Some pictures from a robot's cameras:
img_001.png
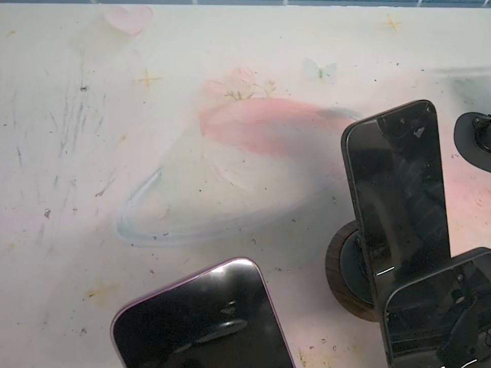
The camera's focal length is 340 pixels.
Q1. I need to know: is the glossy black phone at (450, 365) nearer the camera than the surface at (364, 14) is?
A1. Yes

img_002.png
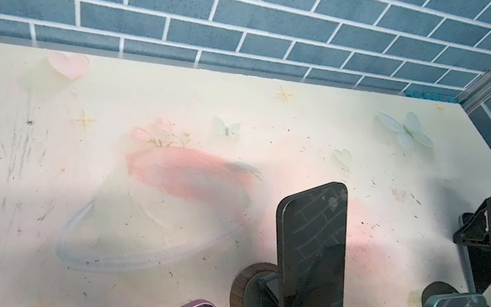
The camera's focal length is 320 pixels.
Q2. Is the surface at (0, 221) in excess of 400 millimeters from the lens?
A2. No

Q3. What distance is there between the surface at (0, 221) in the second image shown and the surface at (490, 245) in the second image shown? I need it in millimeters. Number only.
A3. 576

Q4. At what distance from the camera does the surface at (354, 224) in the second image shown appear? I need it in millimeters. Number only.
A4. 474

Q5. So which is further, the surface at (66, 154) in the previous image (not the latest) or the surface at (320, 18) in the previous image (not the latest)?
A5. surface at (320, 18) in the previous image (not the latest)

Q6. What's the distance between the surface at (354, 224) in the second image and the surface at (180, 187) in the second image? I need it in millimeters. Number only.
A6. 252

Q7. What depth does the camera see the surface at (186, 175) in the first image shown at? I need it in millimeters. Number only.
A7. 358

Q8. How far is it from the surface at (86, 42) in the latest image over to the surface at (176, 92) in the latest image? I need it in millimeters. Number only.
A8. 158

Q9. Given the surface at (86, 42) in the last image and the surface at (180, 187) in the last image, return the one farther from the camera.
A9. surface at (86, 42) in the last image

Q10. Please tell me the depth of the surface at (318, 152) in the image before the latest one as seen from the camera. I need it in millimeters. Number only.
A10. 369

